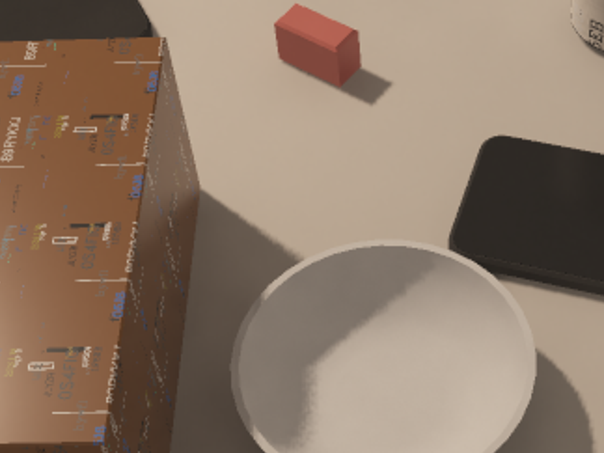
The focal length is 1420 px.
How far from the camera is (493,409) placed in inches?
20.39

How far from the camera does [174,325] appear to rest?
1.794 ft

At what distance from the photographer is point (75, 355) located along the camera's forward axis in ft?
1.49

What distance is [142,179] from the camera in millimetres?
500

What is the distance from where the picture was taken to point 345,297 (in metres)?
0.55

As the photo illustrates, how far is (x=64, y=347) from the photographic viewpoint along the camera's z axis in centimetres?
45.7
